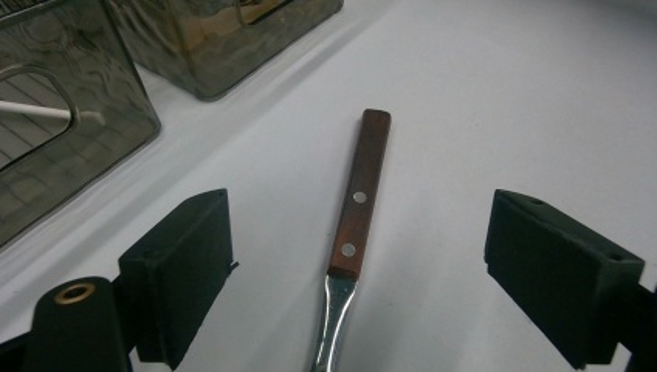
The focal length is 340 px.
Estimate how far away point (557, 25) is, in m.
0.272
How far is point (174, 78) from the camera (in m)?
0.199
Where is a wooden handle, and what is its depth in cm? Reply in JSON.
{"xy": [349, 244], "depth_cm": 14.1}
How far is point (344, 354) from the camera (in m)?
0.125
